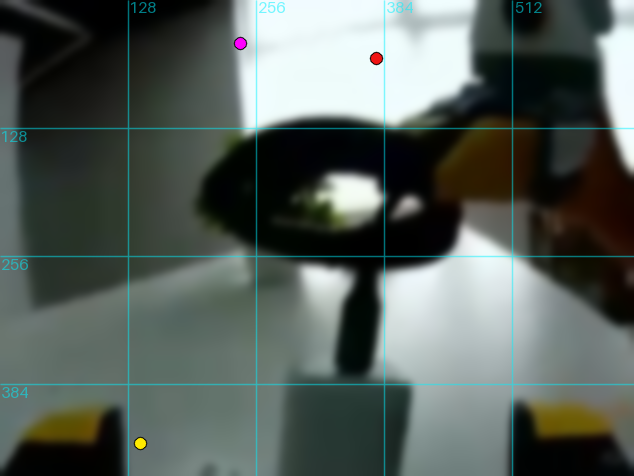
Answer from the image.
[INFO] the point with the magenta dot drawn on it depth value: 239 centimeters.
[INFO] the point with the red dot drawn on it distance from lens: 223 centimeters.
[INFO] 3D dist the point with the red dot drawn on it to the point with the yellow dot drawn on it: 240 centimeters.
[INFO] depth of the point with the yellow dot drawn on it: 26 centimeters.
